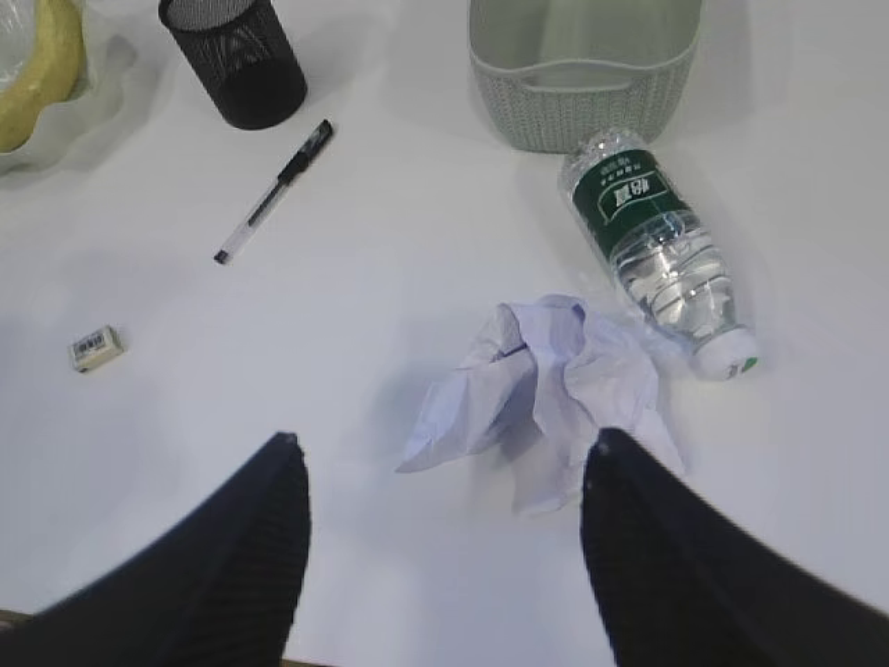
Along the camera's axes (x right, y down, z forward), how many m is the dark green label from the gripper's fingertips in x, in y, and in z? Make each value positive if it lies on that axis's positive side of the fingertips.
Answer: (0.111, -0.092, 0.292)
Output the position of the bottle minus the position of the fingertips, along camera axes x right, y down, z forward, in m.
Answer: (0.123, -0.060, 0.279)
